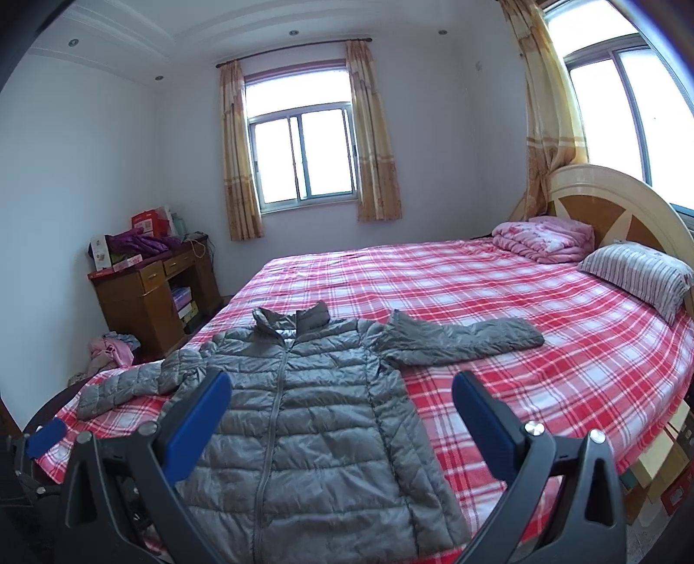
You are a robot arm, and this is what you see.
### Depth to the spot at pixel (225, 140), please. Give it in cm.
201.8 centimeters

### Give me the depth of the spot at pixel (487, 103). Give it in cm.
158.8 centimeters

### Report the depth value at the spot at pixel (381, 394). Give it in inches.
15.0 inches

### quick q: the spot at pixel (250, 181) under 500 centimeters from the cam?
Yep

